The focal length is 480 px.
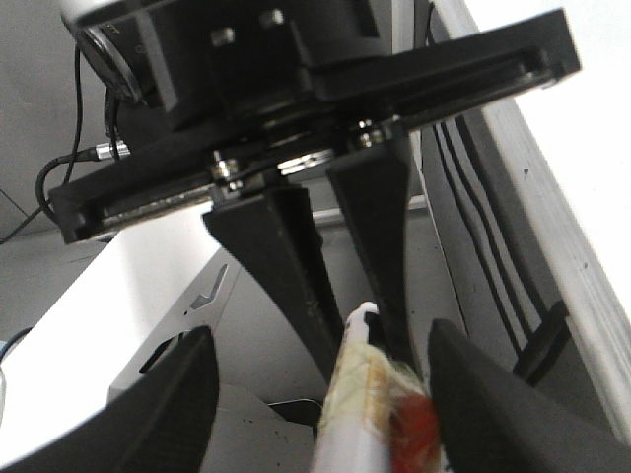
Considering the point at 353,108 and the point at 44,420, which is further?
the point at 44,420

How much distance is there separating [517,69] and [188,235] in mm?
356

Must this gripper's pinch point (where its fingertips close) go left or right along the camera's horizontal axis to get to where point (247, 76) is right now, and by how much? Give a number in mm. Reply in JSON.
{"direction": "left", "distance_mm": 18}

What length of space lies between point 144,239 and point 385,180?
0.377 metres

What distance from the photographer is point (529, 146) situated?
0.876 ft

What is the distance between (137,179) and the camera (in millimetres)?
142

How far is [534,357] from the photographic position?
418 mm

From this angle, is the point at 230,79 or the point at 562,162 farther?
the point at 562,162

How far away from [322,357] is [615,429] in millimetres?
138

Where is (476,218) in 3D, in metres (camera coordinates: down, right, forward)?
(-0.008, 0.153, 0.471)

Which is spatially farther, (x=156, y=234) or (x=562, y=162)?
(x=156, y=234)

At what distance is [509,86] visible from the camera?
0.454 feet

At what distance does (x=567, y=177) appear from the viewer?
9.65 inches

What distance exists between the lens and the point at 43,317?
1.550 ft

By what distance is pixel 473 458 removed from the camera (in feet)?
0.266

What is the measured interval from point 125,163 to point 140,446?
9.3cm

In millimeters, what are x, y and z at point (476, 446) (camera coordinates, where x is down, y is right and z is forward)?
(36, 26, 79)

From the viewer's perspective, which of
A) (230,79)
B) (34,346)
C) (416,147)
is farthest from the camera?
(416,147)

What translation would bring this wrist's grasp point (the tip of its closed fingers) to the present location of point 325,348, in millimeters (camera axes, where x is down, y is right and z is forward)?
(3, 1, 22)

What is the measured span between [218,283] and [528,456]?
0.417 m

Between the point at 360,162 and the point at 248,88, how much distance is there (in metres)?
0.033

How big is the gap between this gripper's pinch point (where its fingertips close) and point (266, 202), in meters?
0.042

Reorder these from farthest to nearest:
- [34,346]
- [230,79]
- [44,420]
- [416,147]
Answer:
[416,147] > [34,346] > [44,420] > [230,79]

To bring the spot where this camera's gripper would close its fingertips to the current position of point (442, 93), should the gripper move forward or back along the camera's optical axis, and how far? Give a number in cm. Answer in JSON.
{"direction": "forward", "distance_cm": 1.9}

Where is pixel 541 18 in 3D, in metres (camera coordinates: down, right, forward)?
(-0.055, 0.059, 0.129)

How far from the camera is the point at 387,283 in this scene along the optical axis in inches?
5.18

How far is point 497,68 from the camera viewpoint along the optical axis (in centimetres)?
13.5
